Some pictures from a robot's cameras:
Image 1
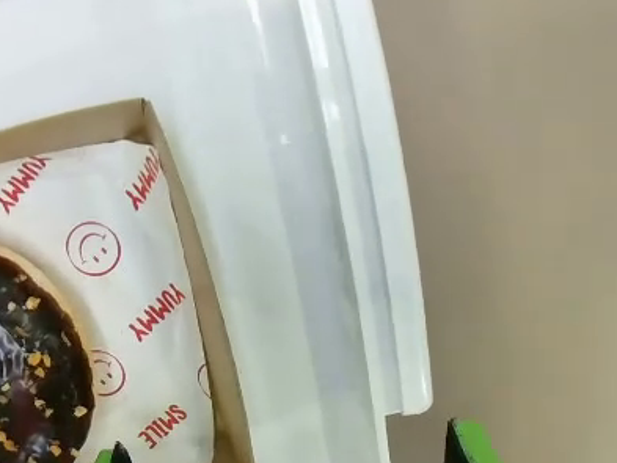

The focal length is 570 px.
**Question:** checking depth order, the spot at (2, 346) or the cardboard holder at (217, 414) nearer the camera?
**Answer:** The spot at (2, 346).

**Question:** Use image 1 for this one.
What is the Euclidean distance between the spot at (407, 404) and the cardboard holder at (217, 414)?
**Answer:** About 6.5 centimetres.

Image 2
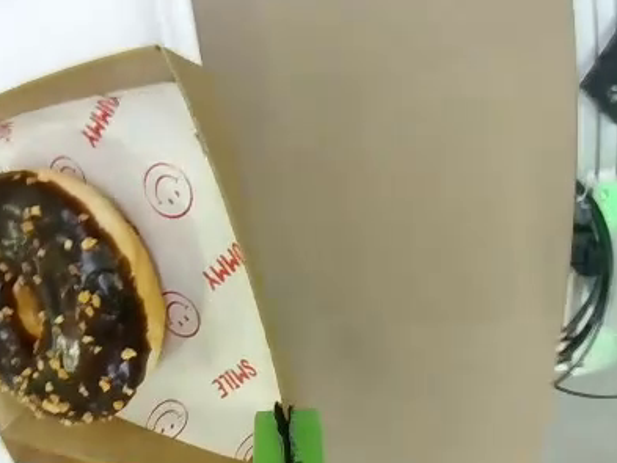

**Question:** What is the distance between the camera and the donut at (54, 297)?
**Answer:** About 15.3 centimetres.

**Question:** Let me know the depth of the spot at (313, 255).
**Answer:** About 38.2 centimetres.

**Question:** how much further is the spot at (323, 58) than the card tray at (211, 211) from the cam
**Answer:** About 17.9 centimetres.

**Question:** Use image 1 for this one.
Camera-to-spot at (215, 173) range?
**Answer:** About 16.7 centimetres.

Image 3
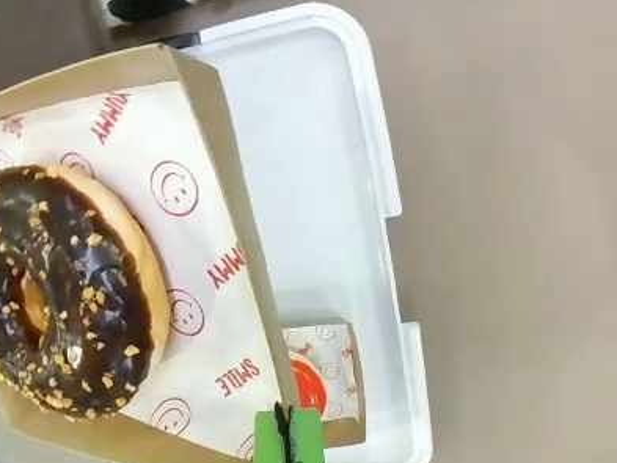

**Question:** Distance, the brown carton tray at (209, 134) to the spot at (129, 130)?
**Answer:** About 2.7 centimetres.

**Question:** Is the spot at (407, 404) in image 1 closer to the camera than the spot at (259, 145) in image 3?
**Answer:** Yes.

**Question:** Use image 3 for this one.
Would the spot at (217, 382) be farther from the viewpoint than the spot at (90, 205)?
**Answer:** Yes.

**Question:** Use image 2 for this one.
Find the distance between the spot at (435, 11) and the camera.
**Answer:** About 33.4 centimetres.

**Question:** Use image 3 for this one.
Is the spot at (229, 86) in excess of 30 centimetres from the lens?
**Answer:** Yes.

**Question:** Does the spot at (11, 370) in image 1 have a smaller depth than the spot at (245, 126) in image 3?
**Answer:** Yes.

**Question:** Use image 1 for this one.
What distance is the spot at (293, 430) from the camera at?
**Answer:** About 19.0 centimetres.

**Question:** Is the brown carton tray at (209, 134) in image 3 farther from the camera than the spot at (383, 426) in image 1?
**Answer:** No.

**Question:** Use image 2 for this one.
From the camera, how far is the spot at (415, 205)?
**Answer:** About 37.8 centimetres.

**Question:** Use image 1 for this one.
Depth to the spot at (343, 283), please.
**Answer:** About 17.3 centimetres.

